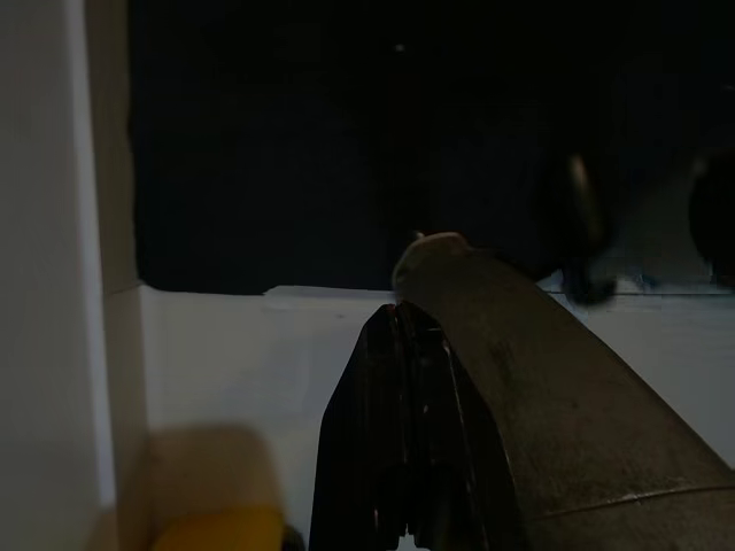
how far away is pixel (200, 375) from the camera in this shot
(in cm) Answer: It's about 56.0 cm away.
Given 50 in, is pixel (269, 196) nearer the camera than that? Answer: yes
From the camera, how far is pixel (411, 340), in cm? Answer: Roughly 8.7 cm.
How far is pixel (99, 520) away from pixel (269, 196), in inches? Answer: roughly 15.2 in
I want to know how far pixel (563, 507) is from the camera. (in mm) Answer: I'd estimate 81 mm.
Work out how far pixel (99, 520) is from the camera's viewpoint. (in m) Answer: Roughly 0.469 m from the viewpoint.
